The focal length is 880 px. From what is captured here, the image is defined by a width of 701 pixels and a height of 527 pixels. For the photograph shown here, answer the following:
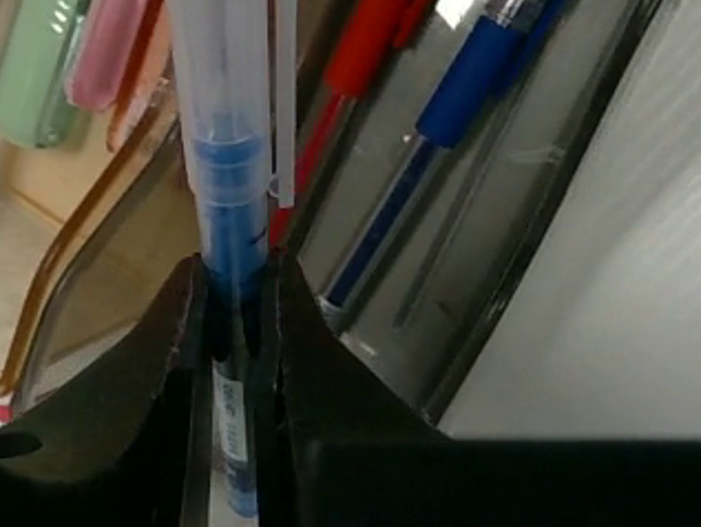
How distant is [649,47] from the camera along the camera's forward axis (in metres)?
0.188

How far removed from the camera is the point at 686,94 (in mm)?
188

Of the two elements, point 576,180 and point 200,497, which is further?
point 576,180

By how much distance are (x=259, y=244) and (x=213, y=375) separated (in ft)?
0.080

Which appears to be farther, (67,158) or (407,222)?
(67,158)

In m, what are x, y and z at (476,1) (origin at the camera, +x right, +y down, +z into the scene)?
(0.028, -0.059, 0.194)

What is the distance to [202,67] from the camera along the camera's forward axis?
0.342 ft

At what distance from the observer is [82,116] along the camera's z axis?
23.9cm

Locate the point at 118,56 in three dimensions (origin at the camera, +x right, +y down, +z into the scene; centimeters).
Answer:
(-5.9, -5.2, 21.3)

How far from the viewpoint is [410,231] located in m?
0.211

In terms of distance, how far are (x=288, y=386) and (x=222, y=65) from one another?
0.039m

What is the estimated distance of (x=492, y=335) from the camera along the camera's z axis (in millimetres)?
212

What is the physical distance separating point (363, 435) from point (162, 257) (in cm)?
14.3

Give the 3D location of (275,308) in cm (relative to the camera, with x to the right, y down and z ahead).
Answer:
(-1.0, 0.6, 11.7)

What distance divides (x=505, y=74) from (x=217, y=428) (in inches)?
3.93

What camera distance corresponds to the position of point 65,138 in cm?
24.2

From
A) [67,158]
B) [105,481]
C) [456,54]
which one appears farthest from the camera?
[67,158]

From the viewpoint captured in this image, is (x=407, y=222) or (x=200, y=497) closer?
(x=200, y=497)

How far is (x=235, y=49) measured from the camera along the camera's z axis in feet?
0.337

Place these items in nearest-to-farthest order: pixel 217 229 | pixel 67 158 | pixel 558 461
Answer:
pixel 558 461 → pixel 217 229 → pixel 67 158

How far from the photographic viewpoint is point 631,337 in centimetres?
20.2

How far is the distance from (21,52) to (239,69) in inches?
6.00

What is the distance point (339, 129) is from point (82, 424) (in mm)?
138
